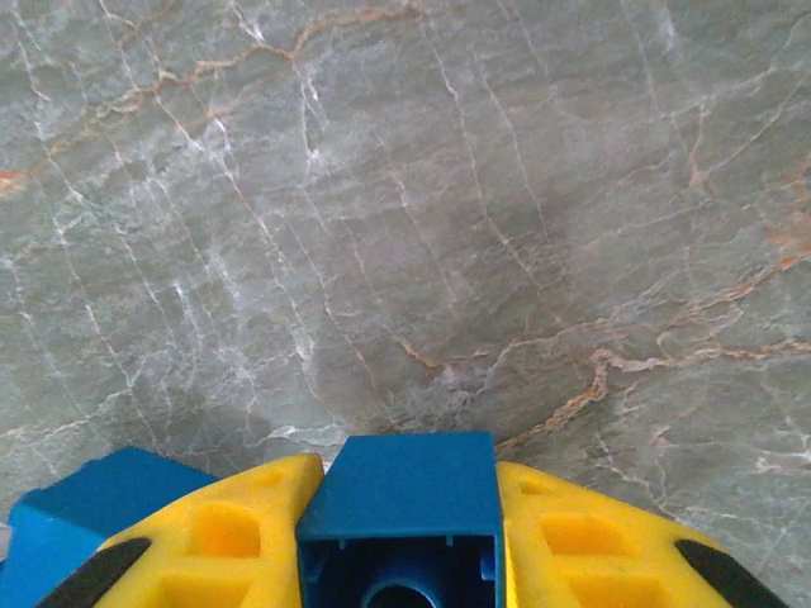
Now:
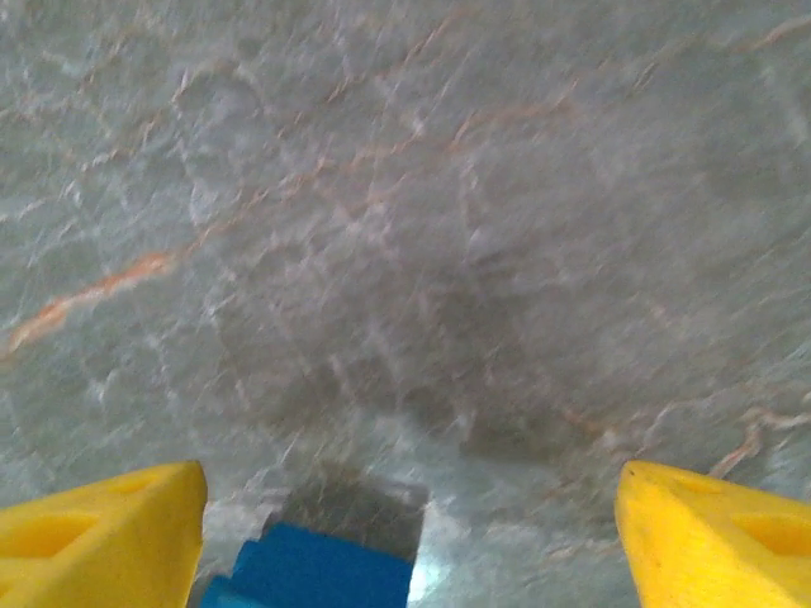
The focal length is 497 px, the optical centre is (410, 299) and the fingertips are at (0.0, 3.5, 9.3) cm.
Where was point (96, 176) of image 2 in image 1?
out of view
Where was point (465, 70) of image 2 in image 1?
out of view
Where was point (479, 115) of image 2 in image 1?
[321, 21]
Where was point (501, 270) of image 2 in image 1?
[341, 192]
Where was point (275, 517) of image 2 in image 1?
[126, 440]
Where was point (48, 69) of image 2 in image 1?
out of view
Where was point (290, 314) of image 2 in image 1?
[135, 237]
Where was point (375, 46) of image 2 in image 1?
out of view
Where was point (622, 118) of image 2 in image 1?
[472, 22]
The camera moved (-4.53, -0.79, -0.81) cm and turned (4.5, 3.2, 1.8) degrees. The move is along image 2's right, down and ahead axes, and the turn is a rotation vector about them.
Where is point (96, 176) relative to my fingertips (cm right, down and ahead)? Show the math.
Same point in image 1: out of view, so can't triangulate
Estimated depth ≈ 13.4 cm
Right of the camera ≈ -8.6 cm
Down from the camera ≈ -3.4 cm
Offset = (right, down, depth) - fingertips = (-8.6, -3.4, 13.4) - (0.0, 3.5, 9.3) = (-8.6, -6.9, 4.1) cm
Would the fingertips close on that exact spot? no
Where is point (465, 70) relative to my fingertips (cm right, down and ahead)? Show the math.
Same point in image 1: out of view, so can't triangulate
Estimated depth ≈ 12.2 cm
Right of the camera = (x - centre x) × depth / focal length = (465 - 410) × 12.2 / 497 = 1.4 cm
Down from the camera = (y - centre y) × depth / focal length = (70 - 299) × 12.2 / 497 = -5.6 cm
Offset = (right, down, depth) - fingertips = (1.4, -5.6, 12.2) - (0.0, 3.5, 9.3) = (1.4, -9.1, 2.9) cm
Would the fingertips close on that exact spot? no
